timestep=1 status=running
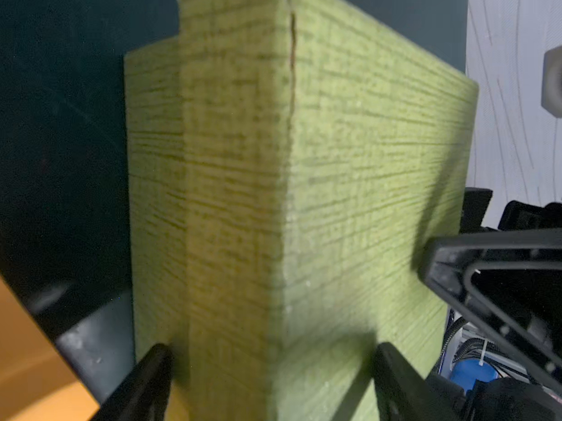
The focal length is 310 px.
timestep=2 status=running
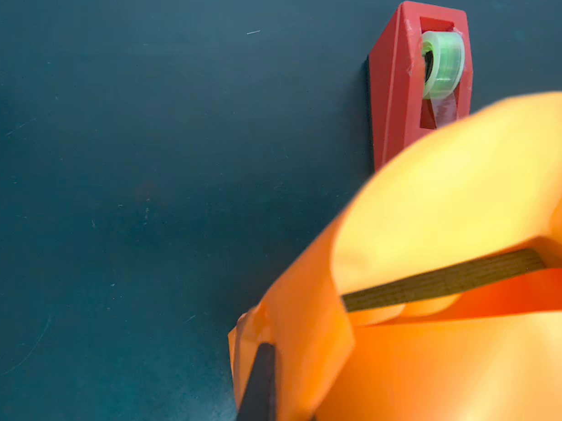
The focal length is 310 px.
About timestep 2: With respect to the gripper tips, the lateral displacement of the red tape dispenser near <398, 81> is 11 cm right.
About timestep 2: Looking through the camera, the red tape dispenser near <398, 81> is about 25 cm away.
